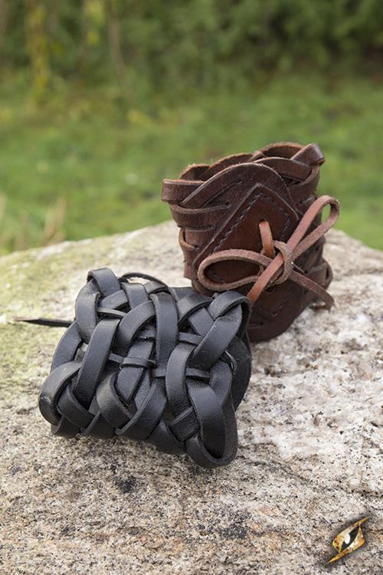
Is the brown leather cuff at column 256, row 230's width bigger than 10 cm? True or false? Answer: false
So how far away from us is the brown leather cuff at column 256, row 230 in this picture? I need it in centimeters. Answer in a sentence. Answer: It's about 45.7 cm away.
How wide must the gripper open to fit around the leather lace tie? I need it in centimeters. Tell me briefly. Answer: Roughly 7.0 cm.
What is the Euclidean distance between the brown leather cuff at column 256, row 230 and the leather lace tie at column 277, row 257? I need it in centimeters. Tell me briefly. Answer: 1.7 cm or so.
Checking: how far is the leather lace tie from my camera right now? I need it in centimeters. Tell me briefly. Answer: Roughly 45.1 cm.
